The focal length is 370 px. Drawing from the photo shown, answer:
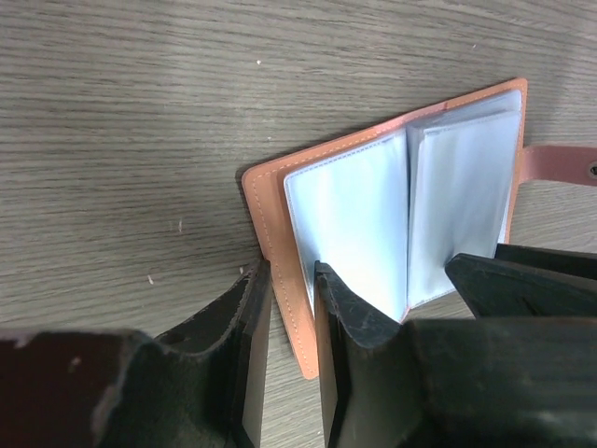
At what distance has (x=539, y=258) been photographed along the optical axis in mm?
184

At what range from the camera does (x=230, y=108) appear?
0.407 ft

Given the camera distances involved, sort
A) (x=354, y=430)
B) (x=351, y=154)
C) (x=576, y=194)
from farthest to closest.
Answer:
1. (x=576, y=194)
2. (x=351, y=154)
3. (x=354, y=430)

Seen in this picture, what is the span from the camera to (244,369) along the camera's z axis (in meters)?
0.073

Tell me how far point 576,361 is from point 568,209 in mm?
282

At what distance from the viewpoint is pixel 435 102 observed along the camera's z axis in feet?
0.543

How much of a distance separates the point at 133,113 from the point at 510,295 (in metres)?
0.165

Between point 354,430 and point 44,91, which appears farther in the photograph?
point 44,91

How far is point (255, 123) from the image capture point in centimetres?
13.0

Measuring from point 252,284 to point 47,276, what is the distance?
6.5 centimetres

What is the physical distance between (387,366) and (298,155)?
0.344ft

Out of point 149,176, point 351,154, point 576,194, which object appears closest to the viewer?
point 149,176

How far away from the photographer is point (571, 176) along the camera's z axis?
18.6 cm

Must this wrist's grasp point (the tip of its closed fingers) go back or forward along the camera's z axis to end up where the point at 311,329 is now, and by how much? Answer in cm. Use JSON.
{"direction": "forward", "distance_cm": 2.4}

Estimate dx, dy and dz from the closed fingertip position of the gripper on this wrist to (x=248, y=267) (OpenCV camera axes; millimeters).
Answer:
(-17, -1, 0)

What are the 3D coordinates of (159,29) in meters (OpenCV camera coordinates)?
(-0.041, -0.058, 0.106)

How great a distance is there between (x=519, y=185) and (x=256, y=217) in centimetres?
17.0

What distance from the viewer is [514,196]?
0.217 metres

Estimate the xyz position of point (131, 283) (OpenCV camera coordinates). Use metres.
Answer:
(-0.059, 0.020, 0.129)

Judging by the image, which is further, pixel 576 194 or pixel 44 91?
pixel 576 194

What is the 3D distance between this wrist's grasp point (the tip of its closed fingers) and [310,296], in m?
0.021

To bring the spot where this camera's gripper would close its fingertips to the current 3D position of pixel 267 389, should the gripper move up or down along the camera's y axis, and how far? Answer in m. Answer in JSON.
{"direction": "down", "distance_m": 0.062}

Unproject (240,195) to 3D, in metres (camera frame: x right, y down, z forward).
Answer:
(-0.022, -0.011, 0.137)

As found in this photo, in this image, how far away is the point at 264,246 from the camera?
0.147 m

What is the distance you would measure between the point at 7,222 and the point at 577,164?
238 mm

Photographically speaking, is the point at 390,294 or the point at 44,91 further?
the point at 390,294

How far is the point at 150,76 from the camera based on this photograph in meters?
0.110
